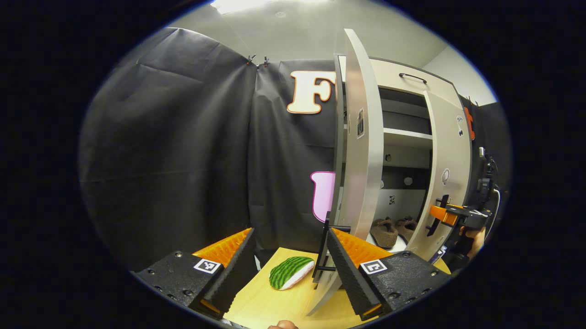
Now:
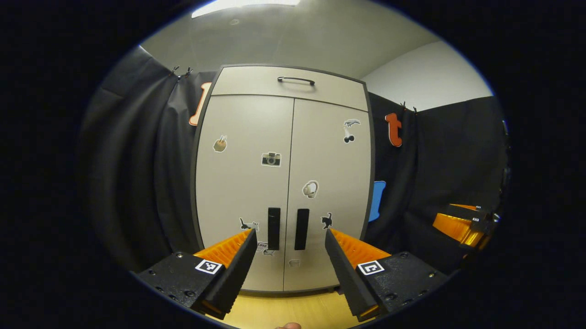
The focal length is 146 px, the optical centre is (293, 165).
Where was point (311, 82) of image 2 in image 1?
[424, 81]
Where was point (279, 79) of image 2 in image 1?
[400, 75]
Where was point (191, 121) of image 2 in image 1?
[290, 109]
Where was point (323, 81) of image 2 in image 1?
[430, 80]
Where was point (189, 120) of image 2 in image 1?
[286, 108]
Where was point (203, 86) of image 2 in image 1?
[293, 74]
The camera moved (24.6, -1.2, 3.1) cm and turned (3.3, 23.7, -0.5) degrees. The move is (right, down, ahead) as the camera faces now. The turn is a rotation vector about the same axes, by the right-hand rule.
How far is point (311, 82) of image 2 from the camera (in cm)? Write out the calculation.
Same point in image 1: (424, 81)
Lens distortion: too large to triangulate
Depth by eye ≈ 36.6 cm
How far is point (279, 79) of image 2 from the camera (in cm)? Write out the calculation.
Same point in image 1: (400, 75)
Lens distortion: too large to triangulate
Depth by eye ≈ 35.7 cm
